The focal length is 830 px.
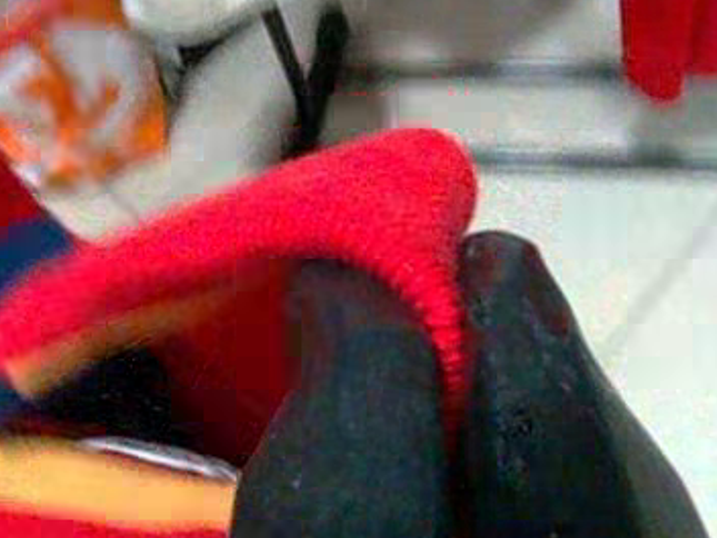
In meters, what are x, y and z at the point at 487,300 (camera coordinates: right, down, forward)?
(0.012, 0.003, 0.075)

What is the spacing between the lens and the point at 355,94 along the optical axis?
102.1cm

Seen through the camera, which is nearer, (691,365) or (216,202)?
(216,202)

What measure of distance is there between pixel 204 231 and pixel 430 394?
0.041 m

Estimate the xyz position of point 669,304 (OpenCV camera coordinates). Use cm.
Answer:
(30.8, 3.6, 81.1)

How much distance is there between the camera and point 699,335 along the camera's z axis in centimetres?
79.0

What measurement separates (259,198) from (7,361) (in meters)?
0.058

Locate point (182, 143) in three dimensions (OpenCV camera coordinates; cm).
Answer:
(-22.7, -16.0, 103.5)

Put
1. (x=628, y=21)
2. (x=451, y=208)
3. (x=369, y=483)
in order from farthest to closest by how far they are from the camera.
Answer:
(x=628, y=21) > (x=451, y=208) > (x=369, y=483)

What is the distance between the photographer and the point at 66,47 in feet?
2.773

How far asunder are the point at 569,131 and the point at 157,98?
503 millimetres

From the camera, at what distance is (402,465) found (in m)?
0.061

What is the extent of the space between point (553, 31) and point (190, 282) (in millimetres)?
974

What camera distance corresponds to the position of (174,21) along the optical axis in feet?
2.184

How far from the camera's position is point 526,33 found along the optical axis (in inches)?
39.37

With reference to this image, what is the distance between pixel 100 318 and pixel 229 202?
29 millimetres

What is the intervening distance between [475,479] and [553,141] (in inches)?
35.32

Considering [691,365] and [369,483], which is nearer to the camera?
[369,483]

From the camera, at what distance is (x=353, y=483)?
6.0cm

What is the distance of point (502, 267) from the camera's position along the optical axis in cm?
8.0

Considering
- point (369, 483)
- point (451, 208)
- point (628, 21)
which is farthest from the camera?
point (628, 21)

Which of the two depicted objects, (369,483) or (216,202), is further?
(216,202)

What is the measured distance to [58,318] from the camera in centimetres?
11.6
